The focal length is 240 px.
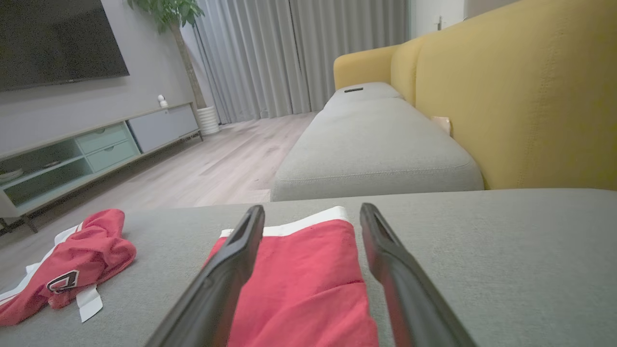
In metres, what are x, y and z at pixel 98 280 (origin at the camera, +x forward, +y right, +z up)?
(0.318, -0.291, -0.121)

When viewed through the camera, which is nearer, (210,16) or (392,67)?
(392,67)

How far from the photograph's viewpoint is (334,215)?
0.243 metres

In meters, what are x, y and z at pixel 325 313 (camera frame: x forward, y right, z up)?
(0.183, 0.013, -0.093)

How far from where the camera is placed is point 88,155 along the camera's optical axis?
5.803 ft

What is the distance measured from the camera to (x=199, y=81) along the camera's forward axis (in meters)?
3.477

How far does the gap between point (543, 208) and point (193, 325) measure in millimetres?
438

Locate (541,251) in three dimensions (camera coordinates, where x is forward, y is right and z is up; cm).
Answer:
(24.8, 25.1, -6.4)

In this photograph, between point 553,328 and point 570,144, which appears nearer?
point 553,328

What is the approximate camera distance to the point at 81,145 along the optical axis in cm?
172.3

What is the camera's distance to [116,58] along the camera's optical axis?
2.248m

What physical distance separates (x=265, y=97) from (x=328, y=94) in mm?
996

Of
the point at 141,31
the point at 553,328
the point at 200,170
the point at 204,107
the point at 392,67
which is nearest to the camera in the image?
the point at 553,328

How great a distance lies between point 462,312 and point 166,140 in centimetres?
285.8

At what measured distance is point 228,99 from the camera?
3.859 m

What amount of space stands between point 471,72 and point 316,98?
3179mm

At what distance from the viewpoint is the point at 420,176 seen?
0.575 m

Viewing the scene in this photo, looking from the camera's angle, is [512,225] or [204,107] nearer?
[512,225]

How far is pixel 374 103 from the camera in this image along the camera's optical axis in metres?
1.276

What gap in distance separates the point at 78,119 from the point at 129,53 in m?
0.989

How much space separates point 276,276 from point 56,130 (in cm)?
263.5

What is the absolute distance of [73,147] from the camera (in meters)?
1.697

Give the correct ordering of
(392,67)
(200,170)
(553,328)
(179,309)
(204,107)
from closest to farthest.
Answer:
(179,309), (553,328), (200,170), (392,67), (204,107)
